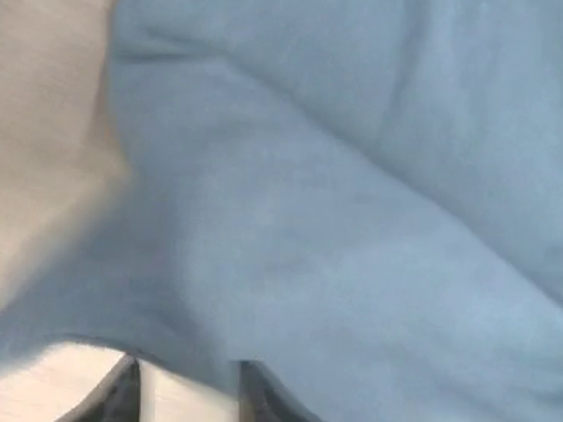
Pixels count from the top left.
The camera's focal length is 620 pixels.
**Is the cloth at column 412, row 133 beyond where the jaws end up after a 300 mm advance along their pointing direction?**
nope

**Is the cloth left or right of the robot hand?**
right

